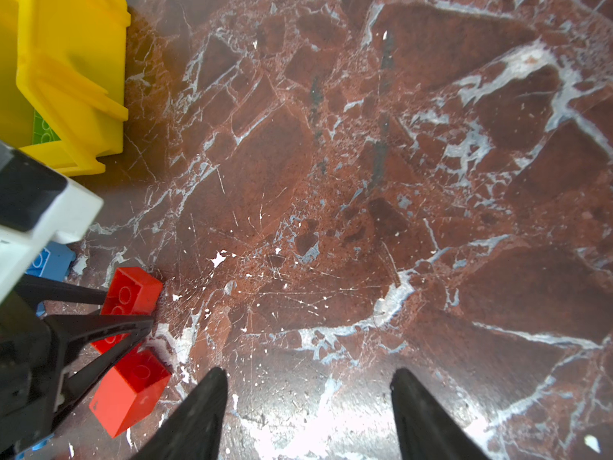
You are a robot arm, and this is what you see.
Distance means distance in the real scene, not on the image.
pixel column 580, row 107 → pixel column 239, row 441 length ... 297 mm.
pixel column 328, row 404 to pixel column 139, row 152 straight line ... 254 mm.
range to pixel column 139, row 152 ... 242 mm.
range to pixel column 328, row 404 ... 174 mm.
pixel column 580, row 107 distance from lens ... 146 mm.
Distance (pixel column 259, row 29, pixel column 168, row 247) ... 186 mm.
